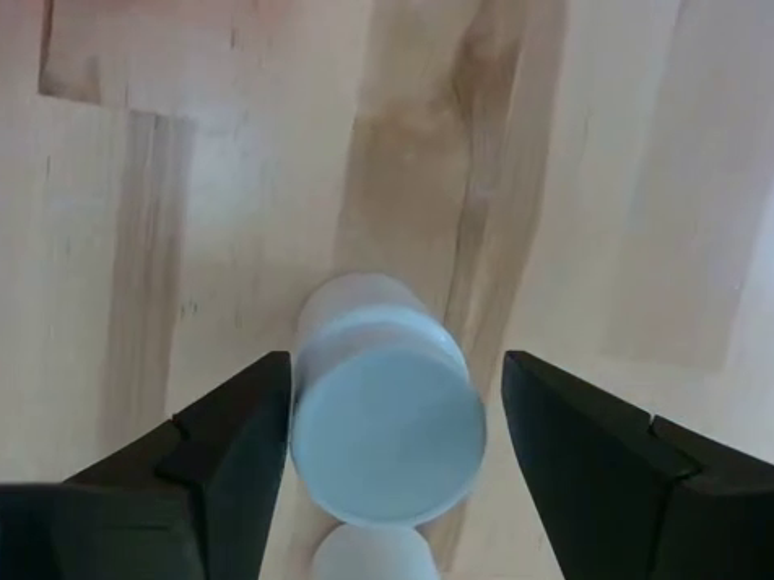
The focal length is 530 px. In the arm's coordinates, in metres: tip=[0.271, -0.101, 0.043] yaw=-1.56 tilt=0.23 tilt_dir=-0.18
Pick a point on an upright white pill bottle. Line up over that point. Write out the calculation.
Upright white pill bottle: pixel (387, 413)
Going straight down, the gripper lands at: (409, 381)
Offset right in the picture: about -0.006 m
Offset up in the picture: about -0.001 m
Picture right, in the arm's axes = (cos(yaw), sin(yaw)) = (cos(-1.56), sin(-1.56)) = (0.011, -1.000)
Picture up, in the arm's axes = (-sin(yaw), cos(yaw)) = (1.000, 0.011)
Move = offset right * picture right + offset up * picture up = -0.006 * (0.011, -1.000) + (-0.001) * (1.000, 0.011) = (-0.001, 0.006) m
Goal = tip + move = (0.271, -0.101) + (-0.001, 0.006) = (0.270, -0.095) m
Length of the move = sqrt((-0.001)^2 + 0.006^2) = 0.006 m
Lined up to begin with (within 0.02 m)? 0.006 < 0.02, so yes
